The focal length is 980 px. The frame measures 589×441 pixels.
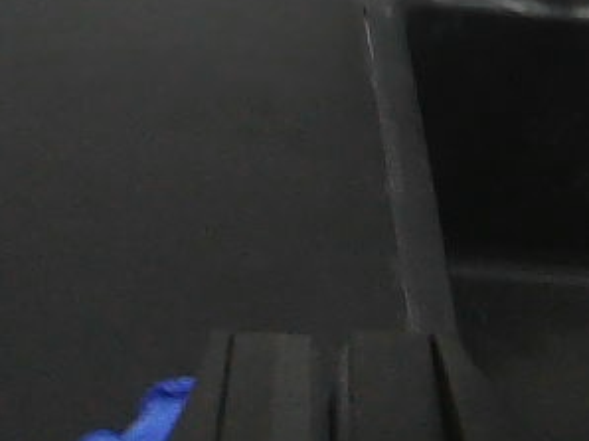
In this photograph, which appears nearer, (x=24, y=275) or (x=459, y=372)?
(x=459, y=372)

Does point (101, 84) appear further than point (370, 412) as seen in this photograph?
Yes

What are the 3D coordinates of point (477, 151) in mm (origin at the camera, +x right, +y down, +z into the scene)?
(142, -54, 755)

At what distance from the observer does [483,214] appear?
80.8 centimetres

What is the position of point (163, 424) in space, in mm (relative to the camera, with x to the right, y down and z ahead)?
(-52, 81, 404)

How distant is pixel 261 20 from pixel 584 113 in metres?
0.271

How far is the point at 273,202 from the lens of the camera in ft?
1.674

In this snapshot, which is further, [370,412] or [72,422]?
[72,422]

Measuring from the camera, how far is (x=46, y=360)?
1.415 feet

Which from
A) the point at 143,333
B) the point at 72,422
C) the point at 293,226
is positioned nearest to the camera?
the point at 72,422

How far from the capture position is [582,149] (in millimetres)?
758

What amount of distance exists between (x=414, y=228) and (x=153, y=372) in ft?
0.522

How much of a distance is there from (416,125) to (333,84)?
0.056 metres

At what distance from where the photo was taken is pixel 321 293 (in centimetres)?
47.7

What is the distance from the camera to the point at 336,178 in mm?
529

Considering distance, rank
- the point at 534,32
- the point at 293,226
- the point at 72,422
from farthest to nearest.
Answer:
the point at 534,32 > the point at 293,226 > the point at 72,422

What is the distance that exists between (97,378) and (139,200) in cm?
10.3

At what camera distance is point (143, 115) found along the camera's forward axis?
538 millimetres

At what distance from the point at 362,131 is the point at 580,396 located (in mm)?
372

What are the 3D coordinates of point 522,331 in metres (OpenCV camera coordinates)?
(0.193, 0.093, 0.834)

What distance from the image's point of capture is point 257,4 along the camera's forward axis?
0.621 m

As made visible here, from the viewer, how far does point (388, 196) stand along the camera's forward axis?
0.526m

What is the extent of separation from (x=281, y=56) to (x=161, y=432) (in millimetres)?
269
